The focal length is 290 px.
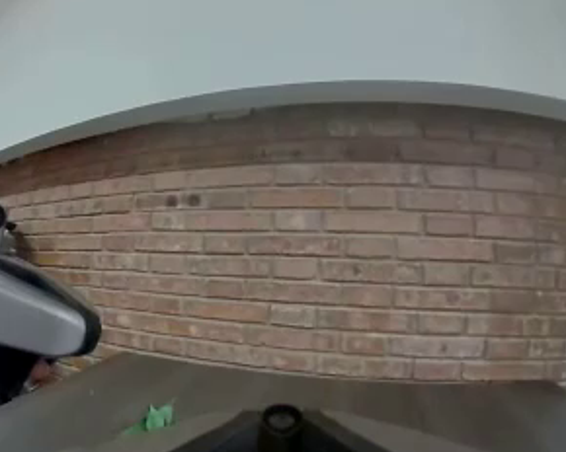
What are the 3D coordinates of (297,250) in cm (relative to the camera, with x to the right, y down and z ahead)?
(3.6, 5.9, 71.8)

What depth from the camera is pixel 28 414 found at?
1.251ft

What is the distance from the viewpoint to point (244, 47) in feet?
2.129

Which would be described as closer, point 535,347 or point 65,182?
point 535,347

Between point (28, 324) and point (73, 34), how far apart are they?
1.166m

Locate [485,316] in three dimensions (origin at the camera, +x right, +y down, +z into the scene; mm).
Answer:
(487, 203, 606)

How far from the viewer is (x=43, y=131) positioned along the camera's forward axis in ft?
2.571

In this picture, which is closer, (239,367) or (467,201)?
(467,201)

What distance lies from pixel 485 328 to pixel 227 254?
26.48 inches

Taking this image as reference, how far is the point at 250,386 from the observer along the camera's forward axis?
23.98 inches

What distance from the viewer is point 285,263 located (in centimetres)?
72.0

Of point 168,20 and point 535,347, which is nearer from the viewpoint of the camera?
point 535,347

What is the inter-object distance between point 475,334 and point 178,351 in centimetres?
78.9

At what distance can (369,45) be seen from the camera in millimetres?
590

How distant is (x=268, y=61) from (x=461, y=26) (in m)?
0.440

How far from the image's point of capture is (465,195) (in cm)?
64.8

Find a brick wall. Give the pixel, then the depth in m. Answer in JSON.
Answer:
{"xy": [311, 248], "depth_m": 0.711}

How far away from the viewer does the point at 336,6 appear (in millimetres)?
616
